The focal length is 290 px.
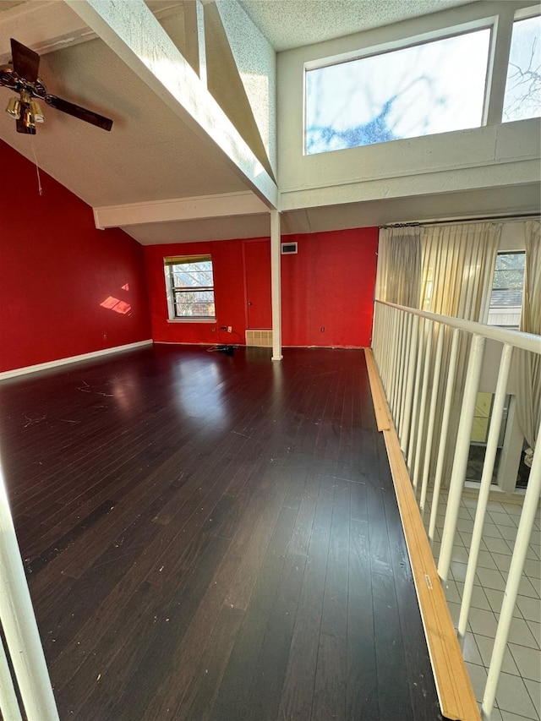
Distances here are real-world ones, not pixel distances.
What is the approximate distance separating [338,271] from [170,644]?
5368 mm

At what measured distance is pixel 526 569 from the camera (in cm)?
334

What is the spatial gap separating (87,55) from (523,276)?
638 cm

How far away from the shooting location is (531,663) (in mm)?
2162

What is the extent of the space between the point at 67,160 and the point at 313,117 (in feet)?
11.7

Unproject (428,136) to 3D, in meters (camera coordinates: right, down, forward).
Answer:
(2.00, -2.84, 3.61)

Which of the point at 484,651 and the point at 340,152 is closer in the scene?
the point at 484,651

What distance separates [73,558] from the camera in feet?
3.98

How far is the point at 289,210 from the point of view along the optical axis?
4340 mm

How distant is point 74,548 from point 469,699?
4.87ft

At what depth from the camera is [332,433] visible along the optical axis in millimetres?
2273

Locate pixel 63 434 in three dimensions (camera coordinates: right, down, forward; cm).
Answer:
(-168, 60, 231)

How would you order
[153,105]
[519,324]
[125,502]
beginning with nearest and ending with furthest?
[125,502], [153,105], [519,324]

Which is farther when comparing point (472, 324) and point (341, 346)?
point (341, 346)

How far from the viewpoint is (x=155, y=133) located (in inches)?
136

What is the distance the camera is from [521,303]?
471 cm

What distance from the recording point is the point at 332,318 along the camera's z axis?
5531 mm

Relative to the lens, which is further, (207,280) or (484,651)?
(207,280)

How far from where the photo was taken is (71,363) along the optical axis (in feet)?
15.6

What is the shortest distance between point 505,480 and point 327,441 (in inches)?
186

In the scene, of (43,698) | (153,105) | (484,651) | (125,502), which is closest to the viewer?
(43,698)

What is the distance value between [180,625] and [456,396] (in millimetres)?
5097

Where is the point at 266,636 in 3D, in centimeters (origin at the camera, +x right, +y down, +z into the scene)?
(-1, 90, 93)
